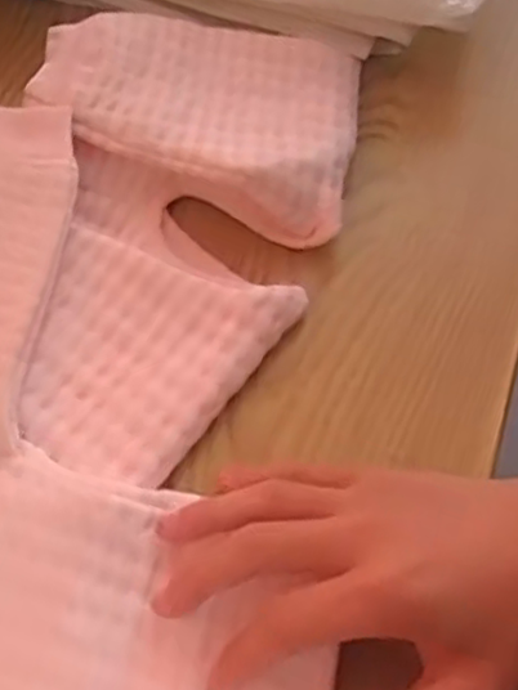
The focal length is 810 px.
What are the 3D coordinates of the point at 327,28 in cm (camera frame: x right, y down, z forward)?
(4.1, -19.1, 47.1)

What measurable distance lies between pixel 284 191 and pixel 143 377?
11.9cm

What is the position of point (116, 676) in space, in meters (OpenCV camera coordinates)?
(-0.059, 0.131, 0.345)

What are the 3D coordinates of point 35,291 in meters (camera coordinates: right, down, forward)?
(-0.110, -0.027, 0.392)

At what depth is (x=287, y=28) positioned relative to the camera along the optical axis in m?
0.486

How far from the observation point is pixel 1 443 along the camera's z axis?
0.370 metres

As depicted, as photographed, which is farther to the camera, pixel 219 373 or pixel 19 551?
pixel 219 373

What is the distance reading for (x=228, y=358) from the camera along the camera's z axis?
39.7 cm

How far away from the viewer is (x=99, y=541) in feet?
1.183

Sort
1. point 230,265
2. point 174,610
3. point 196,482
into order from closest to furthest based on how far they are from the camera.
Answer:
point 174,610
point 196,482
point 230,265

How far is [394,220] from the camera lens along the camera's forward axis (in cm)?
45.3

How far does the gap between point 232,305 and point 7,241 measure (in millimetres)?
120

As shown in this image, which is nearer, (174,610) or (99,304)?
(174,610)

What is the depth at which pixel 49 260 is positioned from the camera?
15.70 inches

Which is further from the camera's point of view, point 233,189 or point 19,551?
point 233,189

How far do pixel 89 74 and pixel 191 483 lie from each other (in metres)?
0.228

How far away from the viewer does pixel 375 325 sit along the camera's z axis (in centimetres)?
43.0

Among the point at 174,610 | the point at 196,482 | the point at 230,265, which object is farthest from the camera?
the point at 230,265

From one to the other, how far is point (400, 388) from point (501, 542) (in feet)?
0.320

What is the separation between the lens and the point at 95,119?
42.6 centimetres

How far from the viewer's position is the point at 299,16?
0.469 metres

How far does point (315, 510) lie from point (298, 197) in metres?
0.162

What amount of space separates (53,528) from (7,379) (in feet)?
0.232
